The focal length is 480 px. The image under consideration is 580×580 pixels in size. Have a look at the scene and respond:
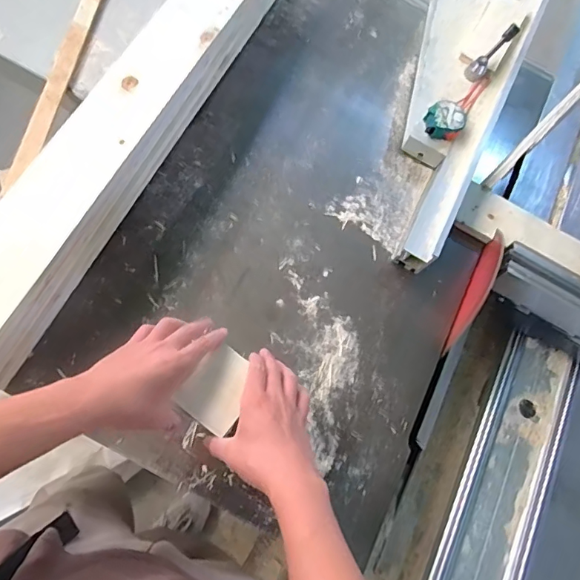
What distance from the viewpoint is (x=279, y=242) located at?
74.0cm

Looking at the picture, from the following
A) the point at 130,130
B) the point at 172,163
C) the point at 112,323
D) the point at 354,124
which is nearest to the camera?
the point at 130,130

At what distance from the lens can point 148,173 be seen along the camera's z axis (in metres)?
0.700

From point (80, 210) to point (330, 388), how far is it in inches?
15.90

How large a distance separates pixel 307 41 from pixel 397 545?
0.870 meters

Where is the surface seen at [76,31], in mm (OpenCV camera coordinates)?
(-328, -397, 734)

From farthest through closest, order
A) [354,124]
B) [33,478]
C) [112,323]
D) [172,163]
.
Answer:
[33,478] > [354,124] > [172,163] > [112,323]

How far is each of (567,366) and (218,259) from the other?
0.651 metres

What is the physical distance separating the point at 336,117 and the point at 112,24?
0.394 metres

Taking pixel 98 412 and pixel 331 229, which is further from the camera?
pixel 331 229

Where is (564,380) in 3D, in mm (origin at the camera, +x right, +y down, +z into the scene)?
(492, 163, 855)

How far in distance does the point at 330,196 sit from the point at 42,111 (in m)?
0.444

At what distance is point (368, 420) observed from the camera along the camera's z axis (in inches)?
26.99

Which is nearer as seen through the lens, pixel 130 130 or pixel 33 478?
pixel 130 130

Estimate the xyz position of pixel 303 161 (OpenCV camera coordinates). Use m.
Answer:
(0.023, -0.211, 0.784)

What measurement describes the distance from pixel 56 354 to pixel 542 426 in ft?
2.578

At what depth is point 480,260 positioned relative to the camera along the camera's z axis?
79.4 centimetres

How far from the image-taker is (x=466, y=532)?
755mm

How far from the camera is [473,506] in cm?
76.9

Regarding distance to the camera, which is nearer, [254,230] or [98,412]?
[98,412]

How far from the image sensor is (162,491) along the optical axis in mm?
1189

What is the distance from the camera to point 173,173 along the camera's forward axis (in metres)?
0.727

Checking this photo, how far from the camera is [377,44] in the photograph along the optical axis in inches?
34.59
